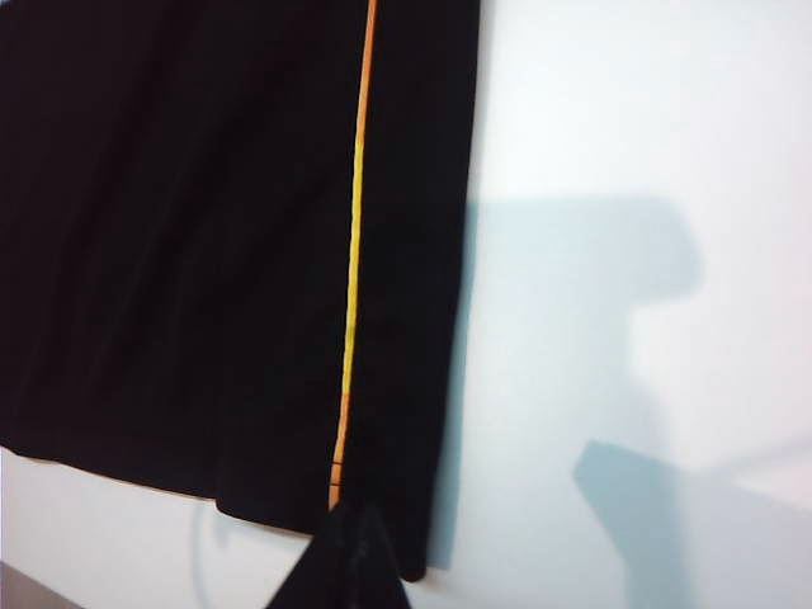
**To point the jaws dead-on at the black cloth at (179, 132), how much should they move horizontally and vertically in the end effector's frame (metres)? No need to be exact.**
Left by 0.09 m and up by 0.02 m

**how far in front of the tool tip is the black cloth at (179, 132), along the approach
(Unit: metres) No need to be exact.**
0.17 m

